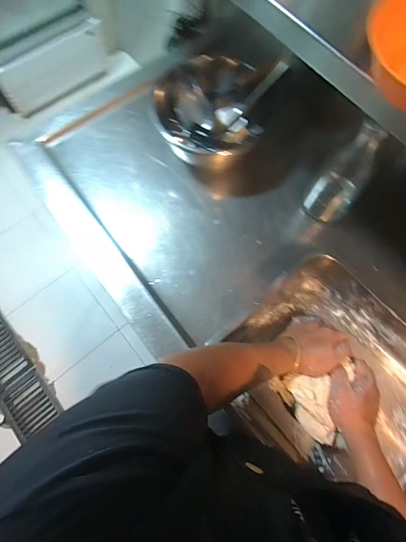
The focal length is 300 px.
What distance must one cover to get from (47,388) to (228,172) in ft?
4.034

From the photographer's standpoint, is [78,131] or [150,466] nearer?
[150,466]

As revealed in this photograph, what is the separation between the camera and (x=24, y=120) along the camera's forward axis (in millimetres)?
1740

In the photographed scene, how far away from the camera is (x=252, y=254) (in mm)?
654

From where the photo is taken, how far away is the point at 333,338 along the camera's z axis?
51.4 cm

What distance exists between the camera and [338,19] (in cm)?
44.5

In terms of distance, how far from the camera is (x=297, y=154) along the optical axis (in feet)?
2.207

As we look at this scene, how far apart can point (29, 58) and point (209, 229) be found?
1.610m

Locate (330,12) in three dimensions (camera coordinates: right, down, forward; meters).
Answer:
(0.190, -0.384, 0.449)

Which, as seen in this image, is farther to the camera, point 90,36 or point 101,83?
point 101,83

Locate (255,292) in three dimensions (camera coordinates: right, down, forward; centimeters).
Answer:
(11.0, 4.4, 62.3)

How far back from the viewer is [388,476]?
42.3 centimetres

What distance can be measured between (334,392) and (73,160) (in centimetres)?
75.5

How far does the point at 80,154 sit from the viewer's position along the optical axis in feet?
2.446

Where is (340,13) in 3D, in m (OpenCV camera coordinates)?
(0.201, -0.376, 0.441)

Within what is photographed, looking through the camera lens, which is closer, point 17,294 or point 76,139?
point 76,139

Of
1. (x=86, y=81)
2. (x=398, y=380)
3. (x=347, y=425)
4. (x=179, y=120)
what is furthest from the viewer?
(x=86, y=81)

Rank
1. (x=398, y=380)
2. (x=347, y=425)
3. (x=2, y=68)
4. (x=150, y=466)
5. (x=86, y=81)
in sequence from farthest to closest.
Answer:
(x=86, y=81)
(x=2, y=68)
(x=398, y=380)
(x=347, y=425)
(x=150, y=466)

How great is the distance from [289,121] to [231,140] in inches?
5.22

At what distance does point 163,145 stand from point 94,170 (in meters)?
0.182

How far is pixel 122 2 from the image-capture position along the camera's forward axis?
7.114 ft

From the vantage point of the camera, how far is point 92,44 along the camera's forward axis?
64.95 inches

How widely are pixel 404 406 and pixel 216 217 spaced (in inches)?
20.94
